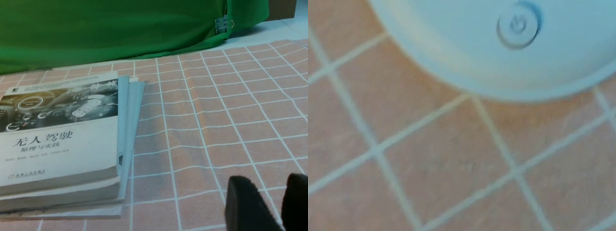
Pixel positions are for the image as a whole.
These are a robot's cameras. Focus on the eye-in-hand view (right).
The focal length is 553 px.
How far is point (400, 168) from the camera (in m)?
0.240
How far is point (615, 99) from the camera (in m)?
0.245
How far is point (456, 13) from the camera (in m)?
0.210
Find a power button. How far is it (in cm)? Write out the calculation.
Location: (517, 26)
Opposite edges: (501, 40), (536, 13)
Size in pixels = √((536 - 501)² + (40 - 13)²) = 44 px
Physical size ≈ 1.6 cm
Depth = focal length × physical size / size in pixels = 553 × 1.6 / 44 = 20.1 cm
